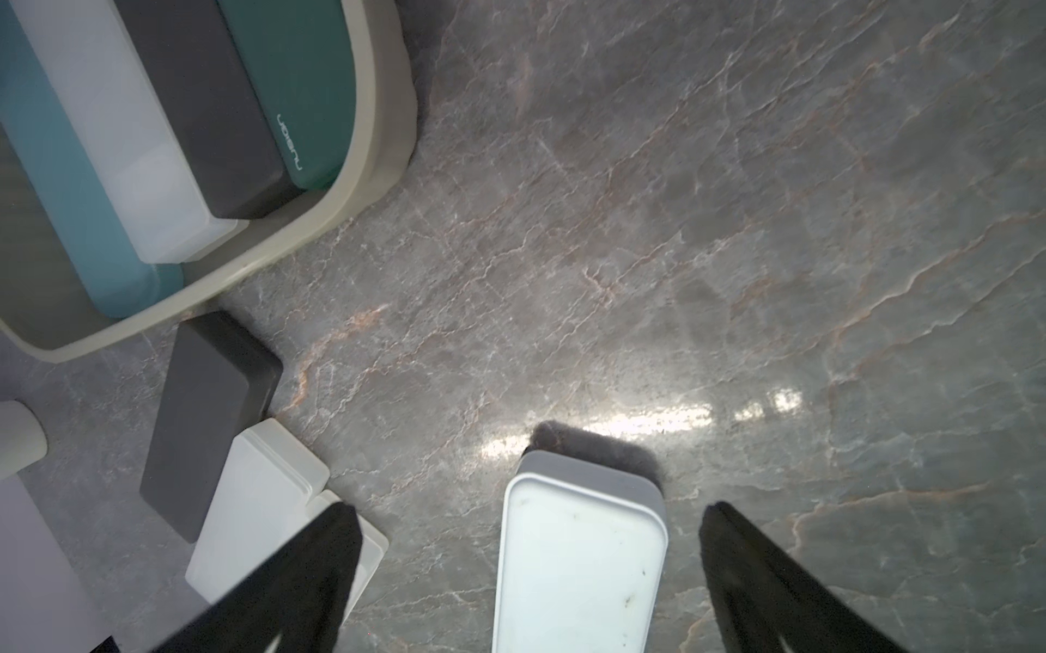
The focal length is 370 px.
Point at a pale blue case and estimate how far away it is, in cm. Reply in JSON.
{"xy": [578, 565], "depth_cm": 20.0}
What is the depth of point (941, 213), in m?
0.150
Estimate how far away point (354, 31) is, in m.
0.136
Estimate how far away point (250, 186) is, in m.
0.202
